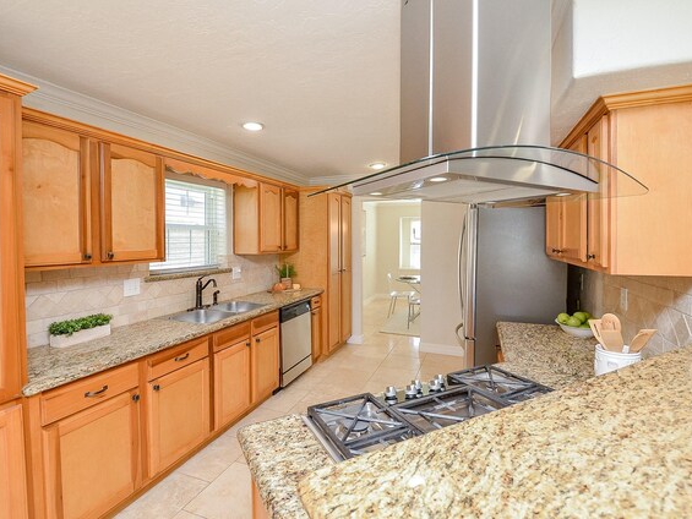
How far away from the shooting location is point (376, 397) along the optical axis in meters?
1.36

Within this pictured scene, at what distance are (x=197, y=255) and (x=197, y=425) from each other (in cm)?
153

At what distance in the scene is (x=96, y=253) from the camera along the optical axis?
2027 millimetres

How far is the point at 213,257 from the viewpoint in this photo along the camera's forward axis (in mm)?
3532

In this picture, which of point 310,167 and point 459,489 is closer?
point 459,489

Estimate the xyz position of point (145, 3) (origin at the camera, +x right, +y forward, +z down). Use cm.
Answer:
(-80, 139, -102)

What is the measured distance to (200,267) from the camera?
3330 mm

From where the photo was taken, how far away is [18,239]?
4.81 ft

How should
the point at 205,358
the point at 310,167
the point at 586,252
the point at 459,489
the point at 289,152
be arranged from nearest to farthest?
1. the point at 459,489
2. the point at 586,252
3. the point at 205,358
4. the point at 289,152
5. the point at 310,167

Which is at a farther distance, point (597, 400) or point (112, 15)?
point (112, 15)

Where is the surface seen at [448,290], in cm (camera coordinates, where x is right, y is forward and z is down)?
(135, 461, 41)

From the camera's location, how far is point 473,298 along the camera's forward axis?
259cm

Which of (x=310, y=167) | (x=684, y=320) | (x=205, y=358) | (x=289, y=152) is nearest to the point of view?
(x=684, y=320)

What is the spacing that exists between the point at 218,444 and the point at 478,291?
2.23 m

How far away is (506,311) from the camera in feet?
8.33

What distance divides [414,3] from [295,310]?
2.91 m

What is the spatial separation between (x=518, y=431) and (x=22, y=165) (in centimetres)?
213

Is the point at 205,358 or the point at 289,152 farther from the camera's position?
the point at 289,152

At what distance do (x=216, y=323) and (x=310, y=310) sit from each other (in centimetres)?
155

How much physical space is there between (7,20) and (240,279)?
2.63 m

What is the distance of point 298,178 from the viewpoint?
16.2 ft

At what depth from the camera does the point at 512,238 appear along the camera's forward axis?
98.7 inches

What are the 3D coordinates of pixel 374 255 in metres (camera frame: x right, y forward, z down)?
(0.71, 8.91, -0.11)
